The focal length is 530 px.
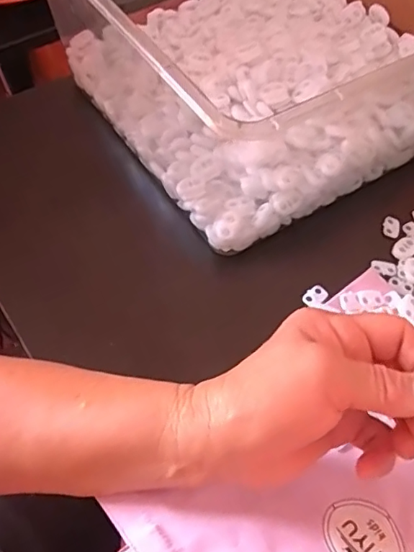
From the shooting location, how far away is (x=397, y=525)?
0.975 ft

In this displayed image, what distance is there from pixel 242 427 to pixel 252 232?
0.179 m

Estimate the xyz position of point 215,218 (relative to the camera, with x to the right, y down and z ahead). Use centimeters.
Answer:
(0.6, -4.0, 38.4)

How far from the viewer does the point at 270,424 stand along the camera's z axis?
9.30 inches

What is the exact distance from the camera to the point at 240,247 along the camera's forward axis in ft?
1.294

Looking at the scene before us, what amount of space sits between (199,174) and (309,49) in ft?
0.464

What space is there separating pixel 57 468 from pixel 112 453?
3.2 cm

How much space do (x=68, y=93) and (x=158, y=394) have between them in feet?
1.099

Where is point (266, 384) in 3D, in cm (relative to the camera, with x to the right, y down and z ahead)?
(2.7, 5.1, 24.5)

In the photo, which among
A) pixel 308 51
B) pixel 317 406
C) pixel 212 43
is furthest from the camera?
pixel 212 43

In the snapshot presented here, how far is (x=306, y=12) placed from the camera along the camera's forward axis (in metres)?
0.490

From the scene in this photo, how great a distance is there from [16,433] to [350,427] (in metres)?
0.176

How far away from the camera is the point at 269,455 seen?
0.804ft

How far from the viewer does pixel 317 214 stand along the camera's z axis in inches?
16.68

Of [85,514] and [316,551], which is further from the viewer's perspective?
[85,514]

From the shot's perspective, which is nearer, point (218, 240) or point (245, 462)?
point (245, 462)

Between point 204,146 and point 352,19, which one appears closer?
point 204,146

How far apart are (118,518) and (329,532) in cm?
11.4

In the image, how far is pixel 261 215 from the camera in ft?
1.277

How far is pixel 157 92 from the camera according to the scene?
0.446 meters

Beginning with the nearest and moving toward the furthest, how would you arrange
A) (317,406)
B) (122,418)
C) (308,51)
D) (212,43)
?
(317,406)
(122,418)
(308,51)
(212,43)

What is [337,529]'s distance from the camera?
28.5 centimetres

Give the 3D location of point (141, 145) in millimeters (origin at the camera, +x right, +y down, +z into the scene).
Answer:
(-52, -102, 426)
